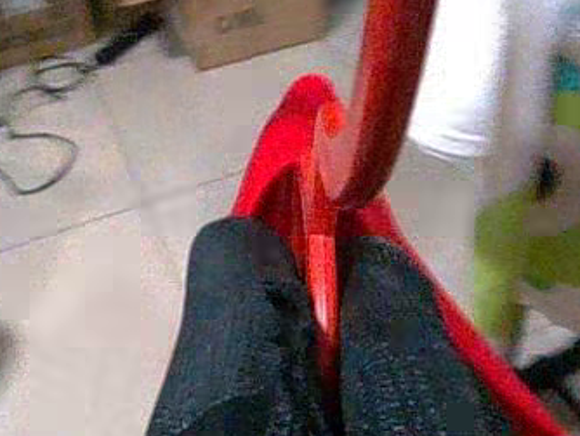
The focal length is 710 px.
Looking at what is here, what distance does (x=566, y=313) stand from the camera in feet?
2.47

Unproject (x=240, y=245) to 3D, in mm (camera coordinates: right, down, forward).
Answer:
(-5, 3, 77)

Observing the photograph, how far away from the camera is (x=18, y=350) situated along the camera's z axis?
1.16m

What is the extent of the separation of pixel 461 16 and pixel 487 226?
0.697 ft

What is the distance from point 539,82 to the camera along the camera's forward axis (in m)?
0.49

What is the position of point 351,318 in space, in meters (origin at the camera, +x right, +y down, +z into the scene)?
(0.006, 0.010, 0.071)

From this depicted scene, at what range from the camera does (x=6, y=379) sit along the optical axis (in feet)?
3.66

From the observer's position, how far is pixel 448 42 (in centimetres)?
44.8

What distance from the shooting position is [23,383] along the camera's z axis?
110.8 cm

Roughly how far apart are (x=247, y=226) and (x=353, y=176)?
0.64 inches

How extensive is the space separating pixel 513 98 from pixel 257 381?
0.46m

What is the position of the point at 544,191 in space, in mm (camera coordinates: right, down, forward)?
(226, -23, 635)

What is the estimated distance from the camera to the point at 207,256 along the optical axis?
0.256 feet

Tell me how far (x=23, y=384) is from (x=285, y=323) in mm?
1151

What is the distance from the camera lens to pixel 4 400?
108.5 cm

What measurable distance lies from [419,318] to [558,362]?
1.03 meters

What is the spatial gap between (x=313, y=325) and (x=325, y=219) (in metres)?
0.01

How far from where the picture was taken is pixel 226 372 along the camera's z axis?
6.2 centimetres
